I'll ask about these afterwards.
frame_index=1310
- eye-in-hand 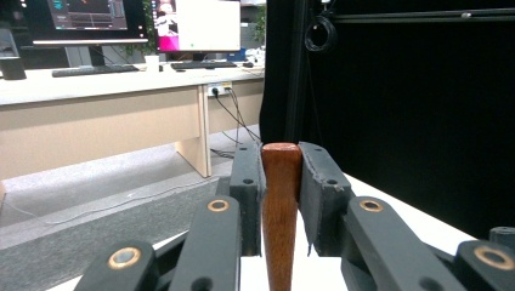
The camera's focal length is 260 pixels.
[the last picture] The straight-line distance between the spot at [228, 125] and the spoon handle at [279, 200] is one hundred seventy-seven centimetres.
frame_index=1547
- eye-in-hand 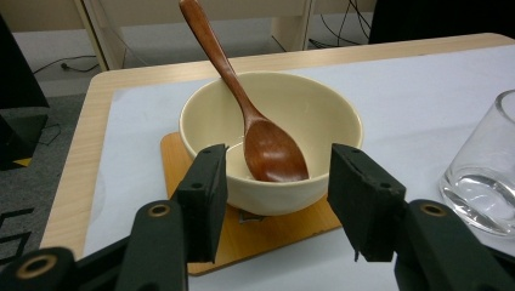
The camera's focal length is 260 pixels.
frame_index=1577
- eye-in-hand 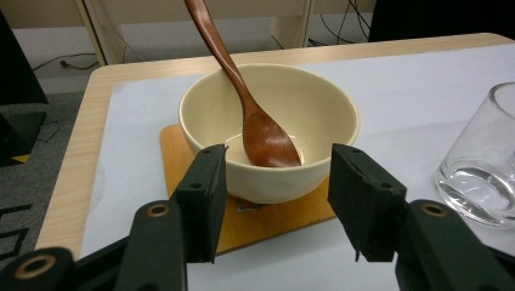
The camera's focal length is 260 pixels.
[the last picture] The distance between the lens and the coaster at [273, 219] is nineteen centimetres.
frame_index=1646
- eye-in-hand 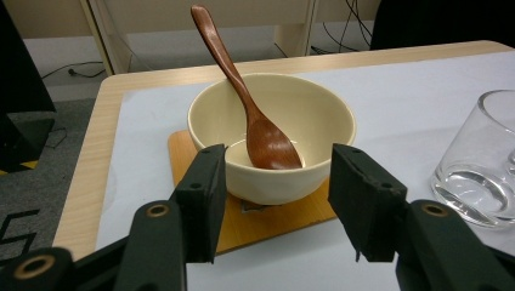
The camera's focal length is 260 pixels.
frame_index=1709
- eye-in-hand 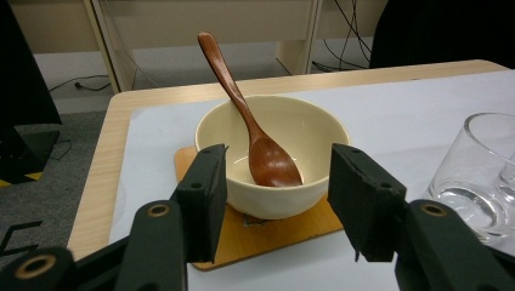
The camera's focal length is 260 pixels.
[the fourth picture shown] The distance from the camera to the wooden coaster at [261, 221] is twenty centimetres.
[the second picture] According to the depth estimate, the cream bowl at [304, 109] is twenty-two centimetres from the camera.
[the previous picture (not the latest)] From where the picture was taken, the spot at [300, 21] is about one hundred sixty-five centimetres away.
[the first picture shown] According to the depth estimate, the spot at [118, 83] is one hundred thirty-three centimetres from the camera.
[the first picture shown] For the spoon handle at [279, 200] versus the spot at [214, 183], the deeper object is the spot at [214, 183].
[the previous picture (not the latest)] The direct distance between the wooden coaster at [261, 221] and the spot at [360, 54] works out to forty-three centimetres.
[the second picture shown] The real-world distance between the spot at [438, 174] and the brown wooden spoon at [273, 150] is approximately sixteen centimetres.
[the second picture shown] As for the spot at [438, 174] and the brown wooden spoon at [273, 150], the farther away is the spot at [438, 174].
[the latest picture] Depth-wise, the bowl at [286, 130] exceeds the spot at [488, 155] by nine centimetres.
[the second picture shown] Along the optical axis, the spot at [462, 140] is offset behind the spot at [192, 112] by eight centimetres.
